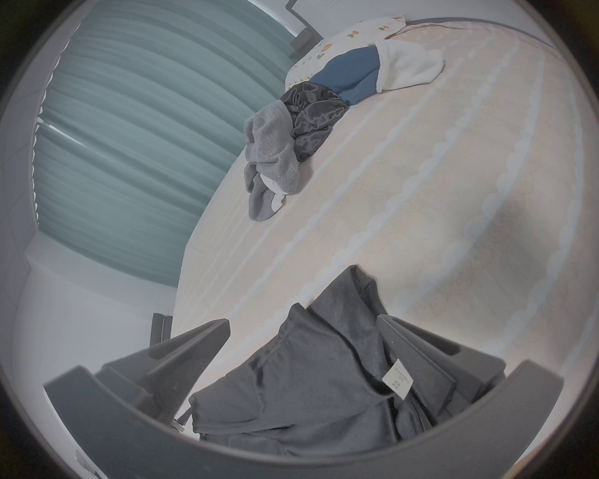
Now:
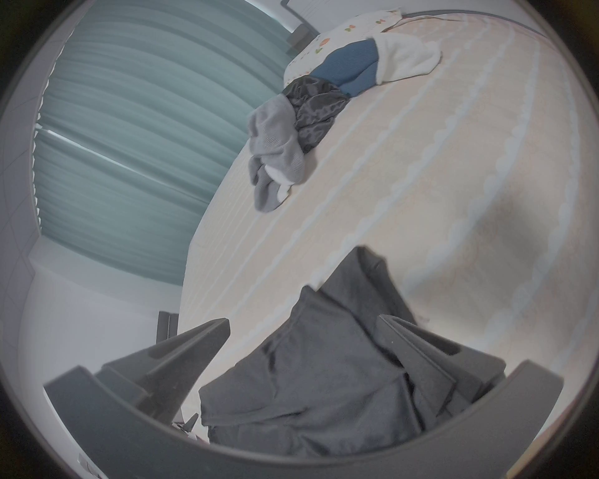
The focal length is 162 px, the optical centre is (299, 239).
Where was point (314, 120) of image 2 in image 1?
[311, 128]
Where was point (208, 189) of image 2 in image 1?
[206, 193]
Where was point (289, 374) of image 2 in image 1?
[277, 390]
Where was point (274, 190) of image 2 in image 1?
[268, 198]
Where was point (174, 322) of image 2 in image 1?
[168, 325]
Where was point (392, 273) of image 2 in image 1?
[383, 295]
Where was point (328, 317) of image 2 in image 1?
[316, 337]
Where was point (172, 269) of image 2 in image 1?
[168, 271]
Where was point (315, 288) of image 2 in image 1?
[305, 306]
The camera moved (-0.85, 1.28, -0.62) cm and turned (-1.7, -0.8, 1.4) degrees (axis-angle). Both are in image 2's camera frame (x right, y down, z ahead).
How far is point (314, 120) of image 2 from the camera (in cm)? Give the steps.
In image 1: (311, 128)
Lens distortion: too large to triangulate
Depth ≈ 28.8 cm
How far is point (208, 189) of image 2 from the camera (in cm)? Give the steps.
In image 1: (206, 193)
Lens distortion: too large to triangulate
Depth ≈ 144.1 cm
